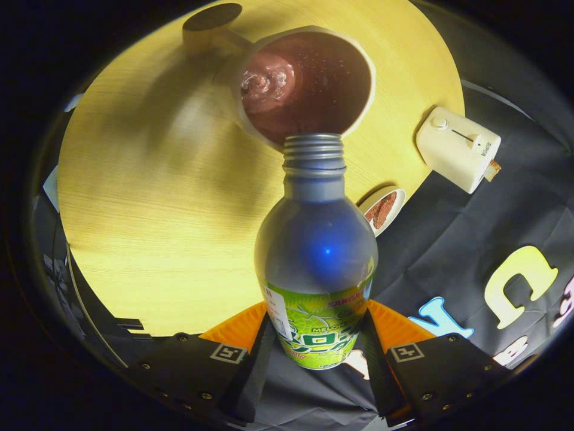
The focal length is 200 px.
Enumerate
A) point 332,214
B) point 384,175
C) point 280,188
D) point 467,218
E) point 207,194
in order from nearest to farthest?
point 332,214 → point 207,194 → point 280,188 → point 384,175 → point 467,218

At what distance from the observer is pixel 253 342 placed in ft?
0.278

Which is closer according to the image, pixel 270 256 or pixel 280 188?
pixel 270 256

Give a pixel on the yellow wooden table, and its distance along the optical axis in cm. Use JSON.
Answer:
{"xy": [158, 197], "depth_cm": 19.6}

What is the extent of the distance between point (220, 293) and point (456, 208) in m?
0.754

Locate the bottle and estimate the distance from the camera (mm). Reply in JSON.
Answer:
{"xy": [316, 245], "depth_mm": 75}

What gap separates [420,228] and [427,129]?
41.2 cm

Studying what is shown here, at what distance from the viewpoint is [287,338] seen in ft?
0.343

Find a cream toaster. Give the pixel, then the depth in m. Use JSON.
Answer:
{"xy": [457, 148], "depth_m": 0.241}

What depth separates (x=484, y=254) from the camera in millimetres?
374

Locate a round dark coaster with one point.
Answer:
(211, 17)

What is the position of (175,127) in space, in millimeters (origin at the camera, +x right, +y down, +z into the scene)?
(-120, -104, 158)

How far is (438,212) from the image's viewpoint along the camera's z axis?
0.515 metres

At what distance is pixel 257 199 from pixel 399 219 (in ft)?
1.797

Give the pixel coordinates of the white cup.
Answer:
(366, 72)

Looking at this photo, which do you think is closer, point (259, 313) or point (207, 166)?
point (259, 313)

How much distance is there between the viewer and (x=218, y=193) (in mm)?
234

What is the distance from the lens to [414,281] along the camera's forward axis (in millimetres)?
526

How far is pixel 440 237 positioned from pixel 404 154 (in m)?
0.374

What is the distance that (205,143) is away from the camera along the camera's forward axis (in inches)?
7.35

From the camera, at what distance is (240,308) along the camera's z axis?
1.613 feet

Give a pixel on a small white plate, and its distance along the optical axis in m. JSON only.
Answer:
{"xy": [383, 209], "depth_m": 0.446}

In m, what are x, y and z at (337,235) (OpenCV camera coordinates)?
(0.020, 0.009, 0.077)
